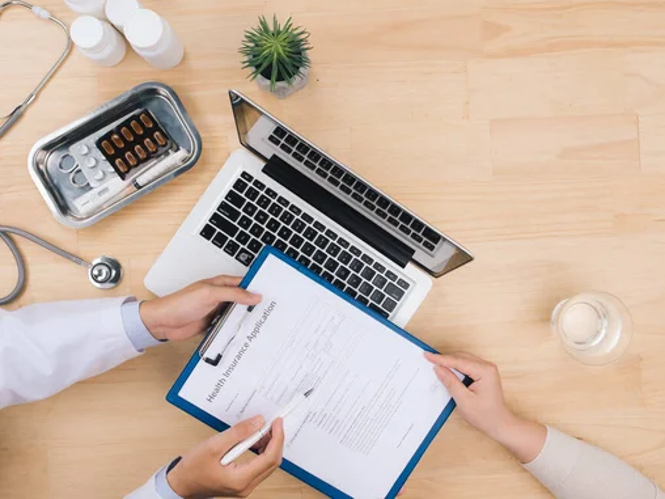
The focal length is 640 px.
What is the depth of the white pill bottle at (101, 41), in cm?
85.0
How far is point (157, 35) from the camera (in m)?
0.84
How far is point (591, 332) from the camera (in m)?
0.94
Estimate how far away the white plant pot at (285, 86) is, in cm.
90.7
